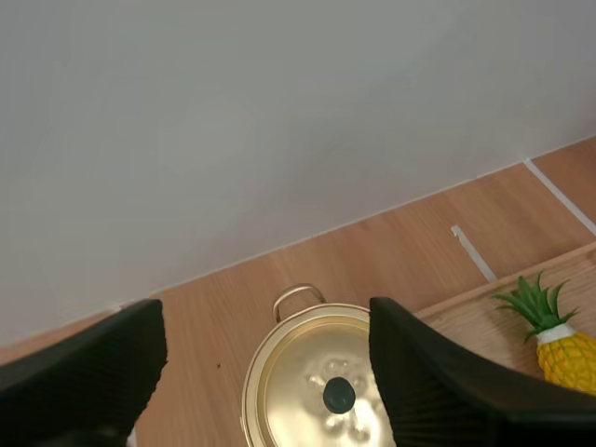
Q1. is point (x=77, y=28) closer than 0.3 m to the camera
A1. yes

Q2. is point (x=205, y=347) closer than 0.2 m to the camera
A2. no

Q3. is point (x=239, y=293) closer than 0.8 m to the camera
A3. yes

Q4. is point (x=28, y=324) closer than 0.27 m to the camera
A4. no

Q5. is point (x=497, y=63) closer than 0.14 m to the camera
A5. no

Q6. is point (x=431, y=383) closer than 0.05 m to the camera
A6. no

